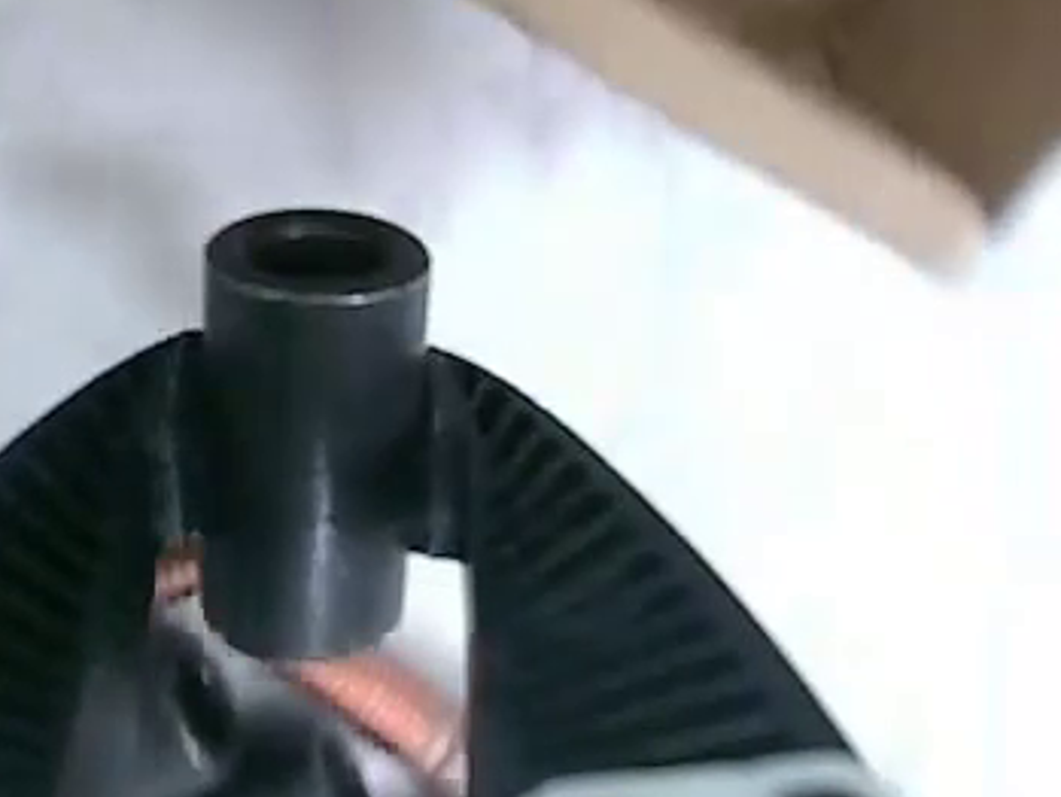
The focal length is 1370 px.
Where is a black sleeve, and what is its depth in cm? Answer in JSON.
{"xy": [317, 430], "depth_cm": 11.4}
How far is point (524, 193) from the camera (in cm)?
13.7
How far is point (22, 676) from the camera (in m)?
0.090
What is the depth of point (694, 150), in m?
0.137
